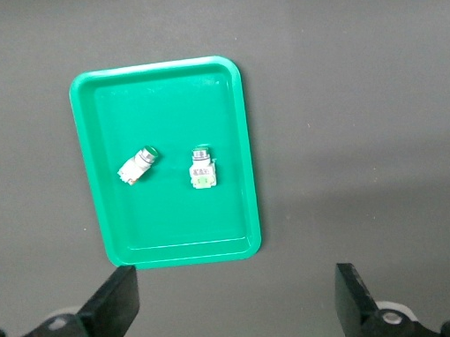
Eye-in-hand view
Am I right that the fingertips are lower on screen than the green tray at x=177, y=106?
Yes.
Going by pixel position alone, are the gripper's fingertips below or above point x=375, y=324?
Above.
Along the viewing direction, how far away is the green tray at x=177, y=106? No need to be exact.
Approx. 55 cm.
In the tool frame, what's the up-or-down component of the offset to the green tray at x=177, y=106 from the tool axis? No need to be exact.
11 cm up.
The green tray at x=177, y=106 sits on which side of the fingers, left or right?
Left.
